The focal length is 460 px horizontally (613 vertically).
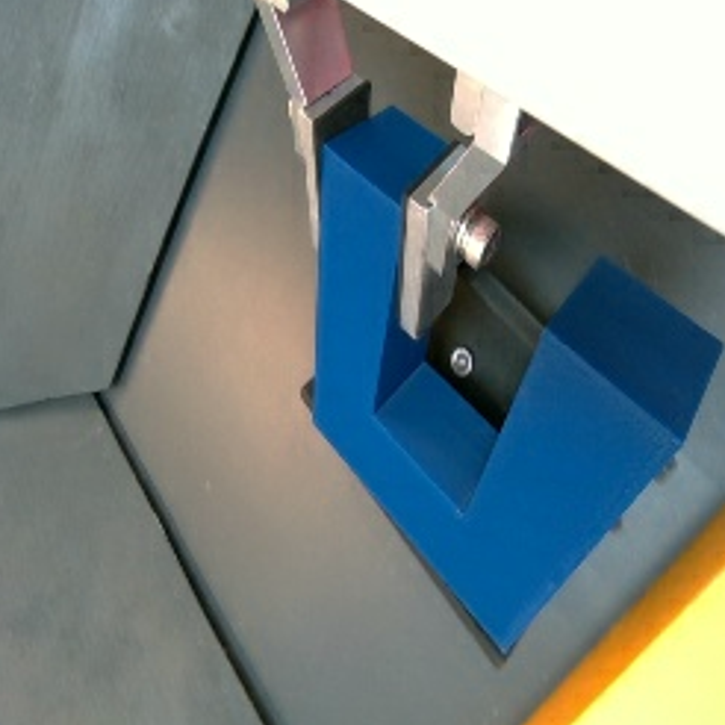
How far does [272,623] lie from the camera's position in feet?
0.90

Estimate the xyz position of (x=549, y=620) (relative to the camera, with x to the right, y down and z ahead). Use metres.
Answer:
(0.081, 0.084, 0.200)

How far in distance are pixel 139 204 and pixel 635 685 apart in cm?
31.4

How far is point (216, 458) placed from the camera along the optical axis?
0.29 m

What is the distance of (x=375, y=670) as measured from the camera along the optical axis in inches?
9.48

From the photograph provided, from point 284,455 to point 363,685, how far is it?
4.04 inches

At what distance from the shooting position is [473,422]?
6.46 inches

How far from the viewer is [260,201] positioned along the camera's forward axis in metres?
0.27

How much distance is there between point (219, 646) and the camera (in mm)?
284

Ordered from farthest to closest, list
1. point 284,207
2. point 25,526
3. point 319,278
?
point 25,526 → point 284,207 → point 319,278

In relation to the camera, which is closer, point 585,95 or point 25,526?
point 585,95

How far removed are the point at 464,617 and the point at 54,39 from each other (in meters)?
0.31

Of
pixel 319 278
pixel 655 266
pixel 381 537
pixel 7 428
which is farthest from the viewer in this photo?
pixel 7 428

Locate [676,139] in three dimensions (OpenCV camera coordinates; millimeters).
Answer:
(42, -22, 62)

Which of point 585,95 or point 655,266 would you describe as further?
point 655,266

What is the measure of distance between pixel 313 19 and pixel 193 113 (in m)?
0.19

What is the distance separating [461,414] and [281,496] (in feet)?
0.46

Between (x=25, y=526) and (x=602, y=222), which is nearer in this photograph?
(x=602, y=222)

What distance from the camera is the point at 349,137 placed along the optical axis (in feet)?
0.43

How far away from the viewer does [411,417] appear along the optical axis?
16.2cm

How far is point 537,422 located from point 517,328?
5.3cm

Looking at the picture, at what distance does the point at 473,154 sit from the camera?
0.11 m

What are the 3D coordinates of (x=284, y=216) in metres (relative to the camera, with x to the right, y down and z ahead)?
(-0.045, -0.063, 0.265)
